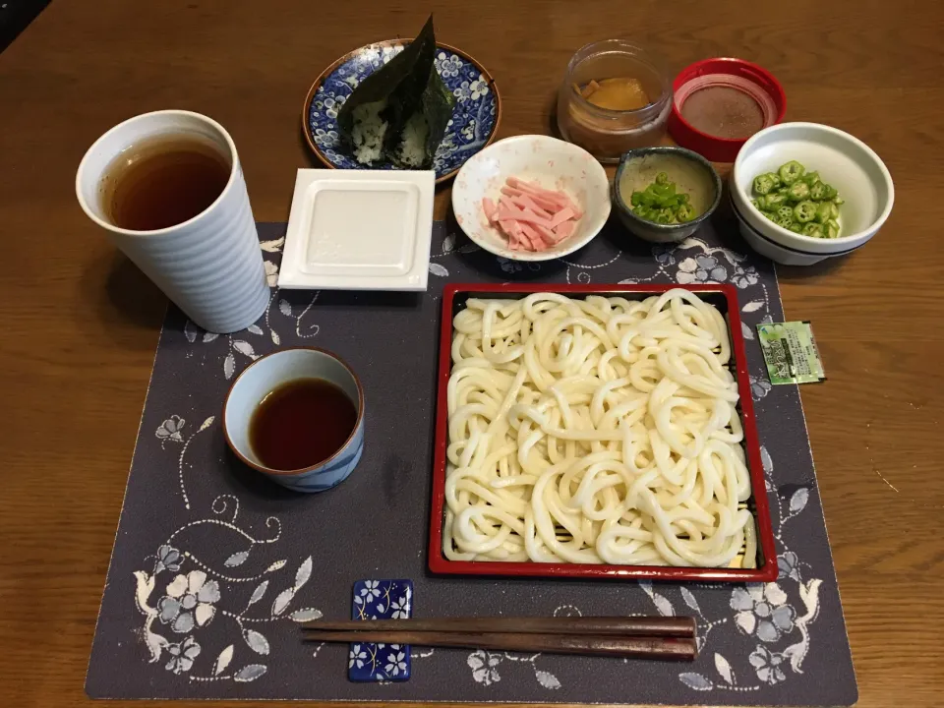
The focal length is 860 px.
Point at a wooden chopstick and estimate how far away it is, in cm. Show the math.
Position in the image: (523, 641)
Endpoints: (302, 635), (697, 650)
Size in pixels = sqrt((697 - 302)**2 + (650 - 635)**2) = 395 px
Physical size ~ 23.3 cm
Distance from the camera = focal length * physical size / size in pixels = 860 * 23.3 / 395 = 50.7 cm
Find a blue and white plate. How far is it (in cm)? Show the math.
Position in the image: (455, 79)
Endpoints: (306, 104), (501, 106)
Size in pixels = sqrt((501 - 306)**2 + (106 - 104)**2) = 195 px
Physical size ~ 16.0 cm
Distance from the camera = focal length * physical size / size in pixels = 860 * 16.0 / 195 = 70.6 cm
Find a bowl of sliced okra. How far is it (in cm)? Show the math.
Position in the image: (808, 192)
Endpoints: (730, 186), (893, 198)
Size in pixels = sqrt((893 - 730)**2 + (198 - 186)**2) = 163 px
Physical size ~ 12.0 cm
Distance from the camera = focal length * physical size / size in pixels = 860 * 12.0 / 163 = 63.3 cm
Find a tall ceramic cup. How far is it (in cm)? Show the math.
Position in the image: (194, 244)
Endpoints: (119, 124), (249, 324)
Size in pixels = sqrt((249 - 119)**2 + (324 - 124)**2) = 239 px
Physical size ~ 14.7 cm
Distance from the camera = focal length * physical size / size in pixels = 860 * 14.7 / 239 = 52.9 cm
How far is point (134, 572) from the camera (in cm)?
53.6
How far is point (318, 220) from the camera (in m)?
0.63
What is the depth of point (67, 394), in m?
0.60
